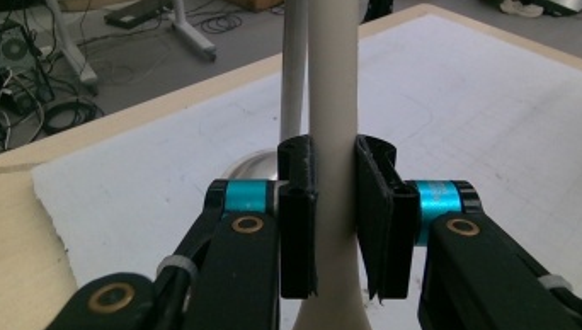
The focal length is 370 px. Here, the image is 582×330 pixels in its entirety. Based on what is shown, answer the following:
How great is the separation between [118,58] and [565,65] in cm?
186.5

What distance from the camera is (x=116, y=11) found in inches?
86.07

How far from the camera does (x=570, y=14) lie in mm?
2707

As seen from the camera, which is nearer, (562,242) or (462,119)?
(562,242)

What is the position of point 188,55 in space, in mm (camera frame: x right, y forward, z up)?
(-540, 1924, 577)

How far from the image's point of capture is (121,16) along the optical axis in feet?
7.009

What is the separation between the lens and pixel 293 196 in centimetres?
7.7

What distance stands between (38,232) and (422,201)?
389 mm

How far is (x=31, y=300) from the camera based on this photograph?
30.6cm

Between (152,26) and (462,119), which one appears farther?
(152,26)

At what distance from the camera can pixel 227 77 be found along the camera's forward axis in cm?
59.1

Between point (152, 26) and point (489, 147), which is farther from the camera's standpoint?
point (152, 26)

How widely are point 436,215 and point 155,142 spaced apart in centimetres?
42.0

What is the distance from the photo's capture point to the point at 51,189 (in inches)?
15.18

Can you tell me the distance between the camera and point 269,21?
7.521 feet

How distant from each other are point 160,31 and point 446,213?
2308mm

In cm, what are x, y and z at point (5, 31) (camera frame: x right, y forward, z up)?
(-101.8, 130.9, 47.7)

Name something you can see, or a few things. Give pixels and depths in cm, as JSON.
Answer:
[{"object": "pale handle", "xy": [332, 73], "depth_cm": 10.0}]
